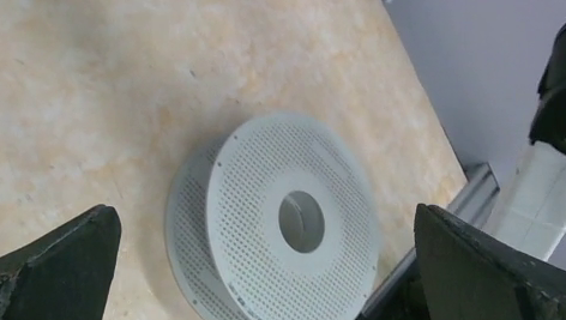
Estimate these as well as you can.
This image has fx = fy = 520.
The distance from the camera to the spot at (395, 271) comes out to sixty-two centimetres.
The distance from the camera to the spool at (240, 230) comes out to forty-one centimetres.
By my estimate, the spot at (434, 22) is eighty centimetres from the camera.
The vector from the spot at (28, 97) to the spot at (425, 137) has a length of fifty-three centimetres.
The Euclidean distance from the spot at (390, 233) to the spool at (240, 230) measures twenty-nine centimetres.
